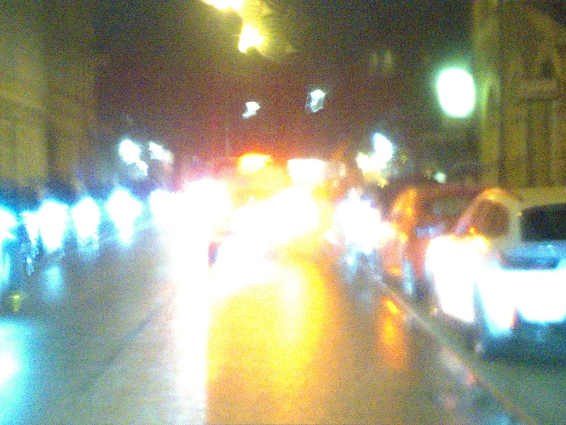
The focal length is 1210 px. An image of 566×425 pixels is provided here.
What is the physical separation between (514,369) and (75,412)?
3.74 metres

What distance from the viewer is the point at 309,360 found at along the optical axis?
432 inches

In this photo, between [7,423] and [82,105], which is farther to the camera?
[82,105]

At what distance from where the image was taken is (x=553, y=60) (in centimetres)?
2462

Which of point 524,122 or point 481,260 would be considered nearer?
point 481,260

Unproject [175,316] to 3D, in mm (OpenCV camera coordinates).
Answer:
(-1275, 1222, 14374)

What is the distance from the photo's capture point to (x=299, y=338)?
1278 cm

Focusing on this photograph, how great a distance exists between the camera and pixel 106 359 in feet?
35.9

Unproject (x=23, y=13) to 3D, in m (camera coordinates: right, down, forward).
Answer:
(-9.53, -7.25, 44.45)

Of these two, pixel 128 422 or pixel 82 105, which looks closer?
pixel 128 422

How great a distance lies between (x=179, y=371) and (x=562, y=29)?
13948mm

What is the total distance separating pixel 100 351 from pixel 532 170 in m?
18.4

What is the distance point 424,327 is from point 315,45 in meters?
65.9

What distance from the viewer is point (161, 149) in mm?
65298

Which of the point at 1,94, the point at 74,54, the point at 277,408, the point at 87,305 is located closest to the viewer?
the point at 277,408

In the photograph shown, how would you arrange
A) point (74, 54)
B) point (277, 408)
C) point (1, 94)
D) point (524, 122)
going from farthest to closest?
point (74, 54) → point (1, 94) → point (524, 122) → point (277, 408)

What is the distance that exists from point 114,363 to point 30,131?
3630cm

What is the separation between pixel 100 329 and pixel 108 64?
174 feet

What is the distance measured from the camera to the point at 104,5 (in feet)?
211

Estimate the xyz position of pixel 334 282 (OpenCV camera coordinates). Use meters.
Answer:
(0.78, 1.07, 18.63)

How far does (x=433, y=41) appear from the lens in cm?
4860

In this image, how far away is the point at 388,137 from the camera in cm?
6749

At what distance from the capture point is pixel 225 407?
8457 mm
